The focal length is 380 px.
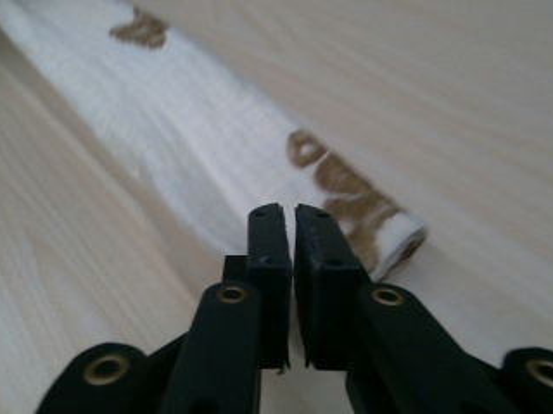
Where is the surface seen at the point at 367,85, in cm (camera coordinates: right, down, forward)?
(4.9, -6.7, 21.0)

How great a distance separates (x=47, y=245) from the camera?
16.0cm

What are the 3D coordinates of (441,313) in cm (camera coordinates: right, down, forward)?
(6.0, 3.9, 14.2)

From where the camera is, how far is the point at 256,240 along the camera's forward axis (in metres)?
0.083

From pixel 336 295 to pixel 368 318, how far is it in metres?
0.011

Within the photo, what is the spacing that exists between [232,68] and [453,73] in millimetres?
124

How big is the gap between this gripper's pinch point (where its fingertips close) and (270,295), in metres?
0.040

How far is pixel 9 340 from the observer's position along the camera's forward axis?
138 mm

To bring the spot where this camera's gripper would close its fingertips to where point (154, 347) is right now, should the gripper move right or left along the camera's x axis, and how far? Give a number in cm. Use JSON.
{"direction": "left", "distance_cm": 4.6}

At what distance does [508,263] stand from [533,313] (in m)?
0.020

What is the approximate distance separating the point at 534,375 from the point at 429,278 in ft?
0.317

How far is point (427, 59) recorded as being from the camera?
221mm

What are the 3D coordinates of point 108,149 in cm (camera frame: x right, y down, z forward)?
(-8.7, -3.0, 18.8)

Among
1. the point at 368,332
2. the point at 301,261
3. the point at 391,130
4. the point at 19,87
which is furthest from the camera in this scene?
the point at 19,87

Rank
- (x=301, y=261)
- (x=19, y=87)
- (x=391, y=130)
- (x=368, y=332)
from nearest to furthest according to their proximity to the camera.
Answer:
(x=368, y=332) → (x=301, y=261) → (x=391, y=130) → (x=19, y=87)

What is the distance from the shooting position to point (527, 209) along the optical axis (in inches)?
6.51

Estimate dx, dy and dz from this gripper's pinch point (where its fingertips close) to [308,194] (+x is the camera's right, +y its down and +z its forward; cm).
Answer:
(1.1, -1.1, 3.1)

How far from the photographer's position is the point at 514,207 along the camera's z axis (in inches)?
6.55

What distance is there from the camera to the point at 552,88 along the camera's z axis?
0.674 feet

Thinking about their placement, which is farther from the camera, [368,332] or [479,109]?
[479,109]

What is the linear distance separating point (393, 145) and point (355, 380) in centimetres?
13.8

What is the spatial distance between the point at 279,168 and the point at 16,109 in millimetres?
168

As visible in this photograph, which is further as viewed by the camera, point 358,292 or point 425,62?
point 425,62

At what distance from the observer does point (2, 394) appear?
5.03 inches

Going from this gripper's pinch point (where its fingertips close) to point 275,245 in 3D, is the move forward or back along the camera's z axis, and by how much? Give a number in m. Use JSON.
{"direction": "back", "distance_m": 0.031}

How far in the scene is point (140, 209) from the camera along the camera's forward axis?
0.554ft
